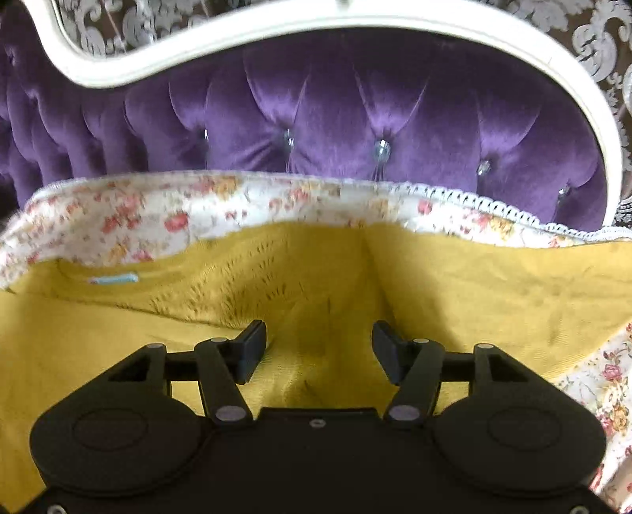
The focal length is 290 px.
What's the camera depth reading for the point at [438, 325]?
15.0 centimetres.
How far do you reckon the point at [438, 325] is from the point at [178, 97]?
32.3 centimetres.
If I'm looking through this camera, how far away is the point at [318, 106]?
23.7 centimetres.
